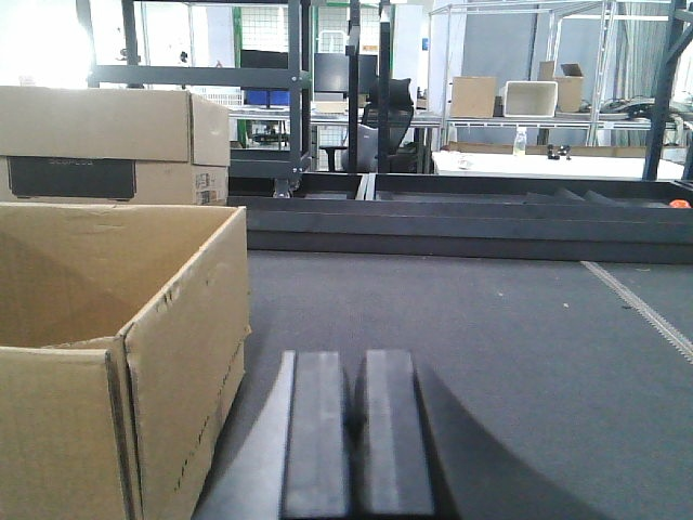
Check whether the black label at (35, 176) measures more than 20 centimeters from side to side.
No
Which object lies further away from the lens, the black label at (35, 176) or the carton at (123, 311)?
The black label
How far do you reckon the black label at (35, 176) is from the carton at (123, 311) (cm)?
About 57.6 centimeters
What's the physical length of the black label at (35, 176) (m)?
About 0.238 meters
